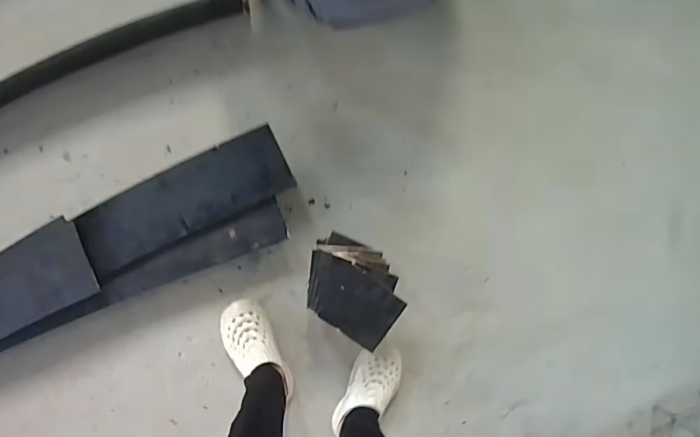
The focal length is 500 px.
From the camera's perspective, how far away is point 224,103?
3.735ft

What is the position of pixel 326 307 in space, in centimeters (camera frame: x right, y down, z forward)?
(-4.8, 18.4, 102.4)

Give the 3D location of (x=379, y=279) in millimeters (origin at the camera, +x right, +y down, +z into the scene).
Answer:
(61, 126, 1034)

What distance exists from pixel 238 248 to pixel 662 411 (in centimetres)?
146.7

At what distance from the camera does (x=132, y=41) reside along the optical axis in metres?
1.067

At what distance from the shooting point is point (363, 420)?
1.106 meters

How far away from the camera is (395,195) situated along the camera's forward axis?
4.002ft

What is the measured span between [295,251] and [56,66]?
75.6 centimetres

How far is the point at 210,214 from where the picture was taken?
103.8cm

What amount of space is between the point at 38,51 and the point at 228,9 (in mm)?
487

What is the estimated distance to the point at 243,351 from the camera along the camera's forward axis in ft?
3.633

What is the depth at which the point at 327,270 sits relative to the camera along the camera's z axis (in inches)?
41.09

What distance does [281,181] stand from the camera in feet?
3.459

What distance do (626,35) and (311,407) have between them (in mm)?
1512

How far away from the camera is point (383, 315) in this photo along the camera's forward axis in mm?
1034

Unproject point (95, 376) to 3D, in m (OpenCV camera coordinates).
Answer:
(-0.641, 0.381, 1.093)

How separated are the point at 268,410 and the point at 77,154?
76.0 cm
